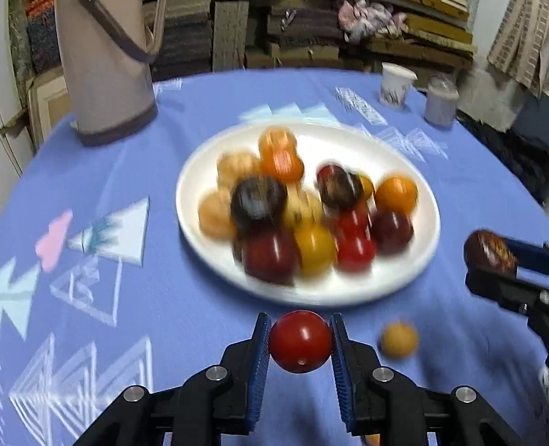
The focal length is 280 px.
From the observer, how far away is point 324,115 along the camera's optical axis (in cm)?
44.7

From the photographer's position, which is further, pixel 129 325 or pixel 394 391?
pixel 129 325

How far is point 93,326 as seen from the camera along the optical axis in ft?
0.612

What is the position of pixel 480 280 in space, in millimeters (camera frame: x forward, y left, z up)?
(116, -110, -28)

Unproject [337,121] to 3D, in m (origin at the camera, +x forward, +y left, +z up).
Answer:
(0.433, -0.101, 0.172)

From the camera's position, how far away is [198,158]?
11.10 inches

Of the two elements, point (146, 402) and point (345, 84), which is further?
point (345, 84)

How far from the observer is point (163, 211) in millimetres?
279

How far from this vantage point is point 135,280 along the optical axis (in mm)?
220

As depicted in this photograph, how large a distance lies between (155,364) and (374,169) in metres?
0.307

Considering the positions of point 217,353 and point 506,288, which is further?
point 217,353

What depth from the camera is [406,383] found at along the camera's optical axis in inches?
2.55

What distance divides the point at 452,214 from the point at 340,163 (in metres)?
0.154

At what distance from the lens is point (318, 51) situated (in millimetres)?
1217

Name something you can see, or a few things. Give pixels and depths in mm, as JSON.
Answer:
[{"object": "small tan fruit", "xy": [398, 340], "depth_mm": 167}, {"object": "tall beige thermos", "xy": [105, 52], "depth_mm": 293}, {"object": "small red tomato", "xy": [300, 340], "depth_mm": 98}, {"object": "white plate", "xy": [416, 269], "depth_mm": 190}]

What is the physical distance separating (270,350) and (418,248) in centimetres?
17.8

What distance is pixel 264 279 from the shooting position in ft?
0.575

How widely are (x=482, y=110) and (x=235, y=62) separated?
147.2 cm
